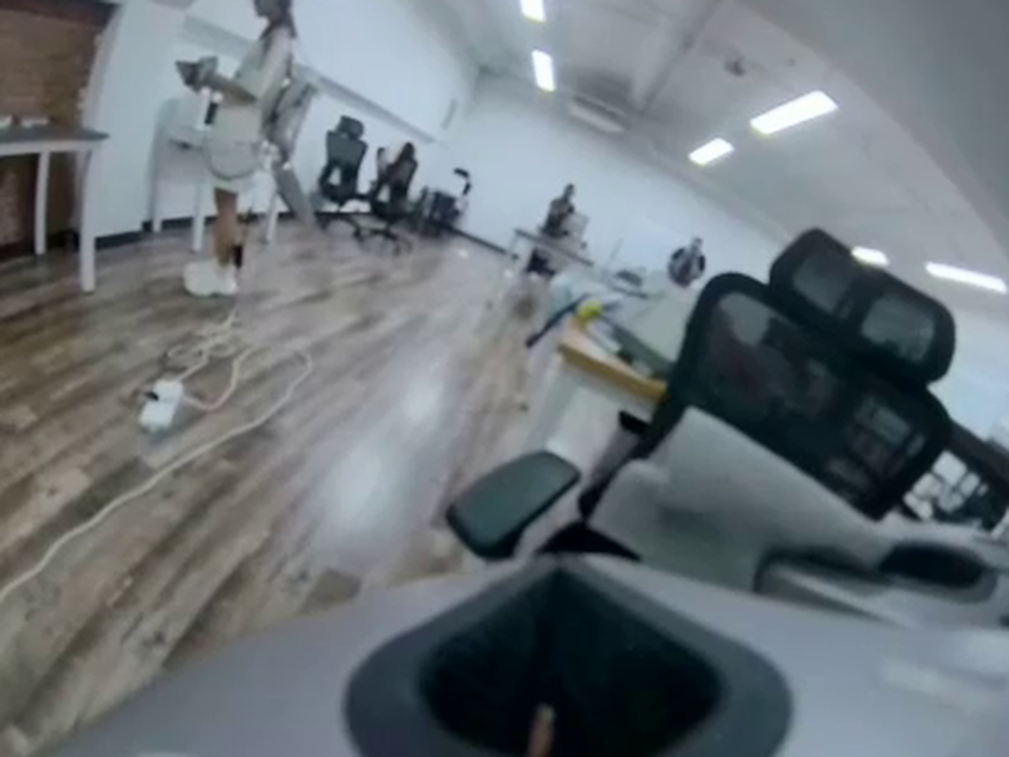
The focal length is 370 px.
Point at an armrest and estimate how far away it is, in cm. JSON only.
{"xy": [514, 504], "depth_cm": 42.7}
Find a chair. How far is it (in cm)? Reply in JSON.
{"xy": [817, 388], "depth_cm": 55.3}
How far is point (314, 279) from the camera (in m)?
2.297
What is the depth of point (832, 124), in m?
2.947
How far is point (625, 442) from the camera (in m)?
1.635
